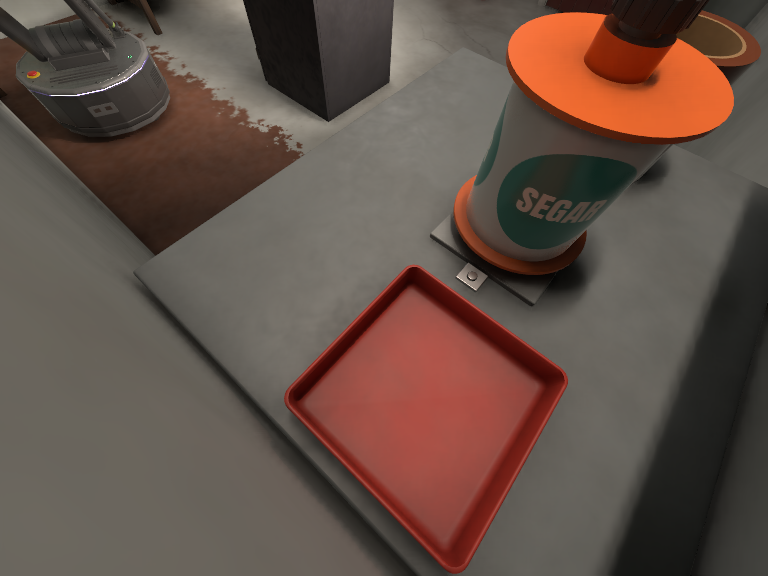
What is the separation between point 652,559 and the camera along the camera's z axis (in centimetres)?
21.0

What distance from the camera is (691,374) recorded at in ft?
0.885

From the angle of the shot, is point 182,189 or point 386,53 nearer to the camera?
point 182,189

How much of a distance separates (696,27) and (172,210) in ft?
5.165

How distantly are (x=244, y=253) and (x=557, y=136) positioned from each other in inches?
10.78

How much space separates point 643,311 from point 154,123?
2068 mm

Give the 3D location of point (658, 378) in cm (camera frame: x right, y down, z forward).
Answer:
(23.4, 7.7, 26.7)

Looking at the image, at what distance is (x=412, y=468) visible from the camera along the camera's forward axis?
0.225 m

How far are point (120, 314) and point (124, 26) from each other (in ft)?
9.389

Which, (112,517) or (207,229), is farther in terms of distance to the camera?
(207,229)

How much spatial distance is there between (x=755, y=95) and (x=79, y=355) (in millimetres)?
1359

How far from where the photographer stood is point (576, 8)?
7.311 ft

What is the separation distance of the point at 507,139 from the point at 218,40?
2.500 metres

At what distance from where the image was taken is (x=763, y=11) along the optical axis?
1.677 meters

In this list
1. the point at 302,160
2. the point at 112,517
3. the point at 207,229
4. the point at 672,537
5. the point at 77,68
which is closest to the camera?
the point at 112,517

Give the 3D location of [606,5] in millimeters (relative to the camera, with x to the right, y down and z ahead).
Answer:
(1505, -1911, 2122)

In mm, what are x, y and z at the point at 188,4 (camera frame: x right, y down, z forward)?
(-1328, -1926, 2131)

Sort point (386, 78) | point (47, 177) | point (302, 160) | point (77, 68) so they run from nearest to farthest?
point (302, 160) → point (47, 177) → point (77, 68) → point (386, 78)

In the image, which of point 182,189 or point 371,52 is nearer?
point 182,189

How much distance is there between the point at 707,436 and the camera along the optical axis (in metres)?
0.247

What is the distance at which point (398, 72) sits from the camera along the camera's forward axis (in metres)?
1.862

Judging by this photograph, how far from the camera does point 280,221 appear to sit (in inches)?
12.86

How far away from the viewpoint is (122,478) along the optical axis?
69 millimetres
